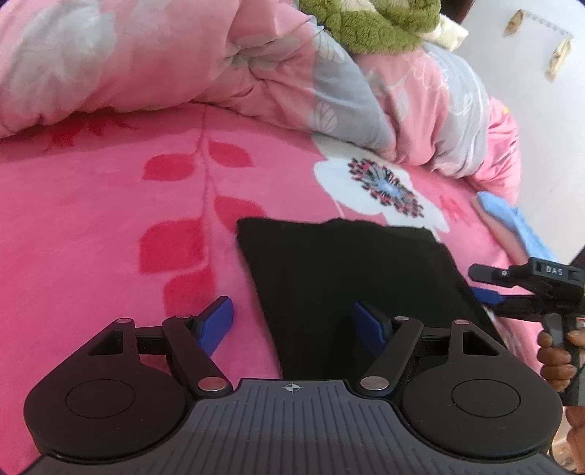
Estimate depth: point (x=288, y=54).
Maybe 24.7 centimeters.
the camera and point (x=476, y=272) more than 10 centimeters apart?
yes
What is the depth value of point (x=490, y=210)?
51.0 centimeters from the camera.
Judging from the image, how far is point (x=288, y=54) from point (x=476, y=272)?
~30.9 centimeters
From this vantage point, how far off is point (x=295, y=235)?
It's roughly 20.8 centimeters from the lens.
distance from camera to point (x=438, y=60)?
Roughly 33.3 centimeters from the viewpoint.
